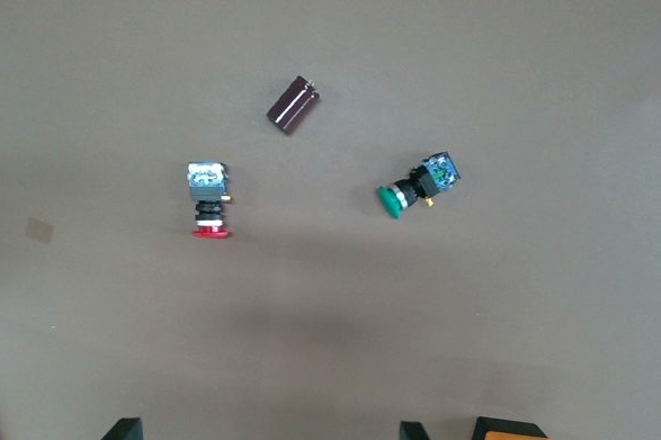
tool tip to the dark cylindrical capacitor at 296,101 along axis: 0.294 meters
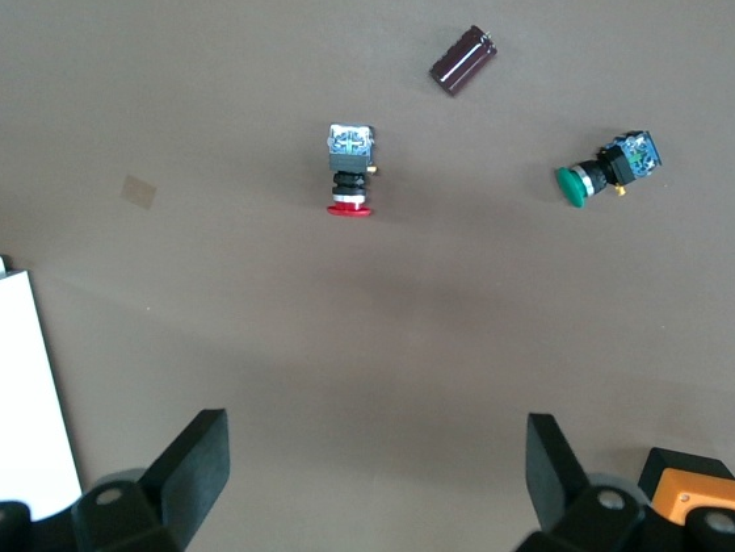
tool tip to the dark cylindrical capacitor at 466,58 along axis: 0.266 meters
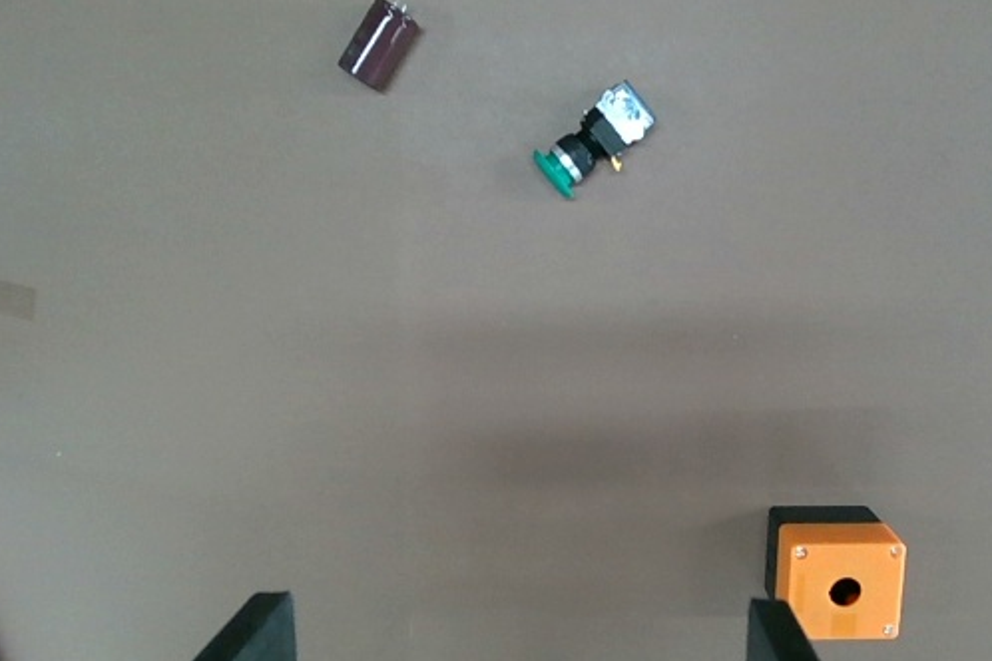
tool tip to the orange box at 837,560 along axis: 0.336 meters
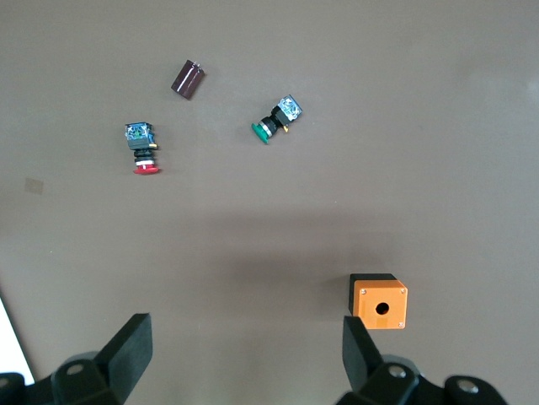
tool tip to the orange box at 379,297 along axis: 0.341 meters
